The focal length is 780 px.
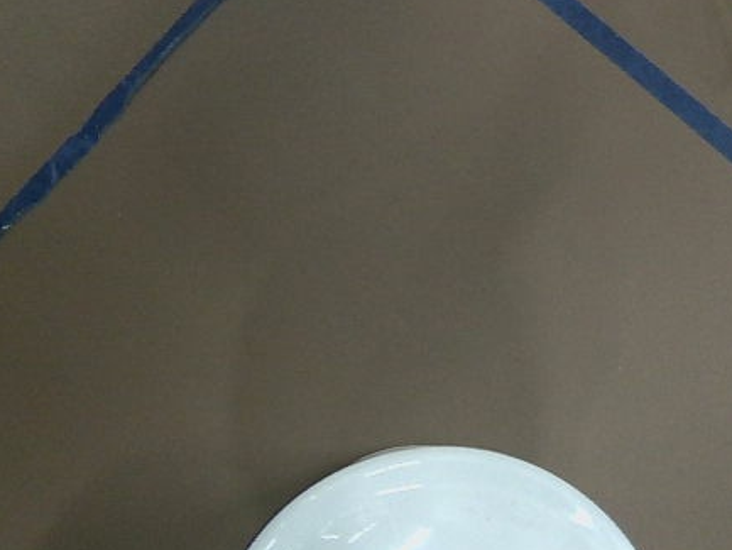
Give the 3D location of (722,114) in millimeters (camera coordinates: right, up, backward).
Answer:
(135, 61, -295)

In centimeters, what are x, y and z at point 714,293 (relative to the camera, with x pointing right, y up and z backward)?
(13.0, -0.7, -28.8)

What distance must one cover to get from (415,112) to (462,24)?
39 mm

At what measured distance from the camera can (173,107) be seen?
306 mm

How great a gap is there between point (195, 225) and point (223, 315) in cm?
3.6

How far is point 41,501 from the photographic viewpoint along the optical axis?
11.43 inches

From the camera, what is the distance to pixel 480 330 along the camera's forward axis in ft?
0.955

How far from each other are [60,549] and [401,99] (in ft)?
0.688

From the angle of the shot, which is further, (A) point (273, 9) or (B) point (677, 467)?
(A) point (273, 9)

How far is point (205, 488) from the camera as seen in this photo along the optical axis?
0.289 metres

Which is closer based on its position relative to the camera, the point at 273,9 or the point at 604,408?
the point at 604,408

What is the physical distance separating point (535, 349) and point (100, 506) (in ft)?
0.560

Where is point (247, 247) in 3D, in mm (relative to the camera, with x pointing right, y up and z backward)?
(-44, 10, -299)

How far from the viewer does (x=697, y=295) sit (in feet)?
0.945

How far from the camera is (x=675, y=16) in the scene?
0.987 ft

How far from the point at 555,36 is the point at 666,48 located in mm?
43

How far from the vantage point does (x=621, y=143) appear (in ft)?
0.971

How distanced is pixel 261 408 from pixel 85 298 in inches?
3.06

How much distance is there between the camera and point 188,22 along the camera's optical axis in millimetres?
308

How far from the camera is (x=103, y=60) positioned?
1.015 feet
